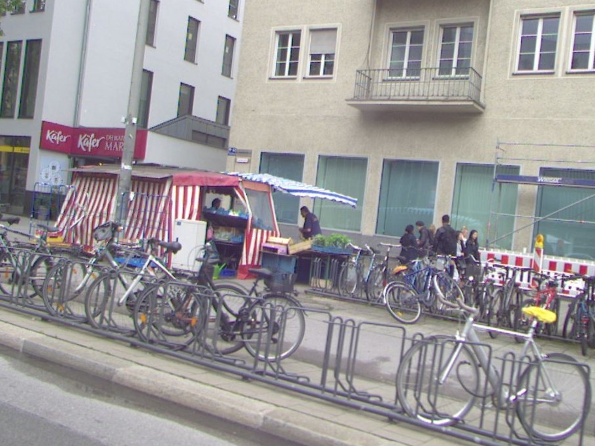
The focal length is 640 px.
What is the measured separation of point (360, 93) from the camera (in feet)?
73.7

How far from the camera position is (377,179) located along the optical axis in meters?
22.0

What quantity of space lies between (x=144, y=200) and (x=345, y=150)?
9.71 metres

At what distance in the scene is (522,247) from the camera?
19.2m

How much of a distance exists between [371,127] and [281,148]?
378 centimetres

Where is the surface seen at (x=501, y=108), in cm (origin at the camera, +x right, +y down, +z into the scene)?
(632, -342, 1978)

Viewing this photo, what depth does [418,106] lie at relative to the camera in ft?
67.5

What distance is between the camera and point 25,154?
100 feet

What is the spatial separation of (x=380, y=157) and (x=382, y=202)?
1.51 metres

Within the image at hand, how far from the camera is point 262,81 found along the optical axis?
24.9 metres

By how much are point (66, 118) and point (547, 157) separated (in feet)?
70.6

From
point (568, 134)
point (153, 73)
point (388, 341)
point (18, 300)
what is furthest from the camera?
point (153, 73)

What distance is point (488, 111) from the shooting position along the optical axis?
19931mm

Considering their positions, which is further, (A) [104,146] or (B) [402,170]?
(A) [104,146]

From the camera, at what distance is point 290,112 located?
948 inches

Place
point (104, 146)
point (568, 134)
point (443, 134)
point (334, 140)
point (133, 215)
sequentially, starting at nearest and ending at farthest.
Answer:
point (133, 215) → point (568, 134) → point (443, 134) → point (334, 140) → point (104, 146)

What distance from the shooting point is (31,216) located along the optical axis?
29.2 metres

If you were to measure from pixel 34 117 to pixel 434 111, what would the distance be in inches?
726

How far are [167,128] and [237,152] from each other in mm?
7374

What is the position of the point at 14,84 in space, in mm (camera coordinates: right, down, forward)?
(-14338, -6772, 33257)

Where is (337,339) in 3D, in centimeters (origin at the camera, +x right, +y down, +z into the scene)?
(52, 144, 828)

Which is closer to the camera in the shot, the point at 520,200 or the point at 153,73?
the point at 520,200

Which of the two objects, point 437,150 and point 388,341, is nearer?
point 388,341
